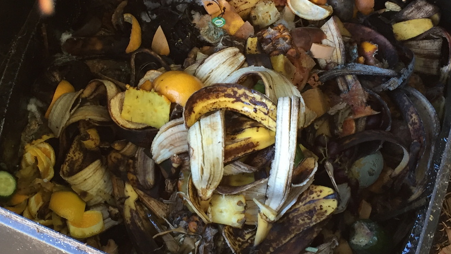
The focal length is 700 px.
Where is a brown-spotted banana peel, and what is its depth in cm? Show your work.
Location: (280, 163)
Edge pixels: (258, 244), (294, 96)
Size in the image = √((294 − 258)² + (244 − 96)²) = 152 px
Real size ≈ 16.7 cm
Distance = focal length × real size ÷ size in the image = 700 × 16.7 ÷ 152 = 76.9 cm
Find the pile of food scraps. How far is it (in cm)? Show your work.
Location: (240, 121)
Edge pixels: (50, 71), (426, 170)
Size in the image = √((426 − 50)² + (170 − 71)²) = 389 px
Real size ≈ 48.4 cm
Distance = focal length × real size ÷ size in the image = 700 × 48.4 ÷ 389 = 87.1 cm
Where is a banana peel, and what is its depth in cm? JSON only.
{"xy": [281, 235], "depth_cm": 78.5}
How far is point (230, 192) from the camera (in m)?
0.791
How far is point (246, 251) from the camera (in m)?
0.796
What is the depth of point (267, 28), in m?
0.941
